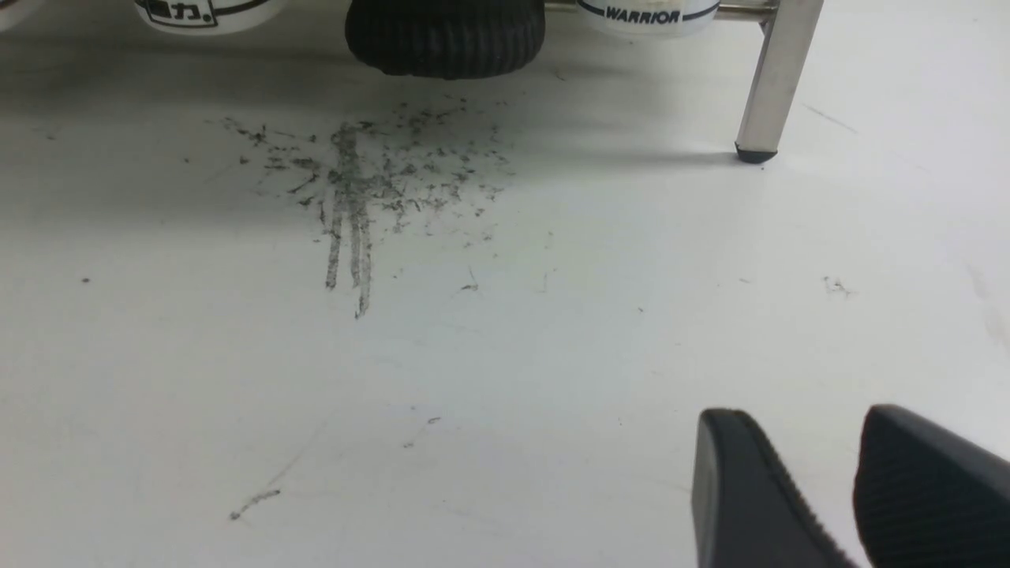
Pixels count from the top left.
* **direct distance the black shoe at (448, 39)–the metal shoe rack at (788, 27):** 16.7 centimetres
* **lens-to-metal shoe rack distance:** 34.1 centimetres
